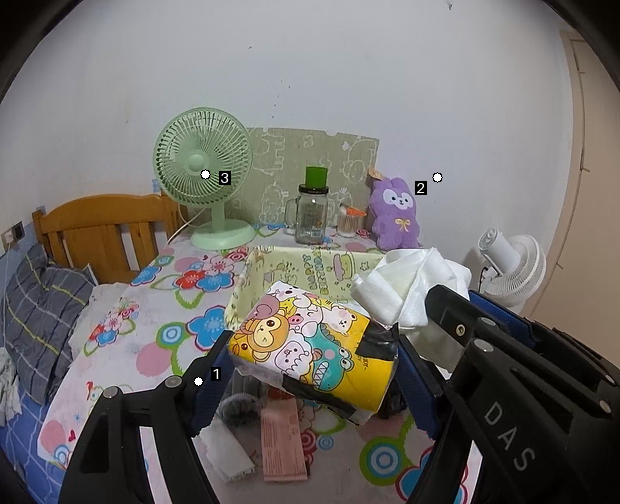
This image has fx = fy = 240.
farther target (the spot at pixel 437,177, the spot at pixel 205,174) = spot at pixel 437,177
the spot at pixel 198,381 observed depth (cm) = 7.1
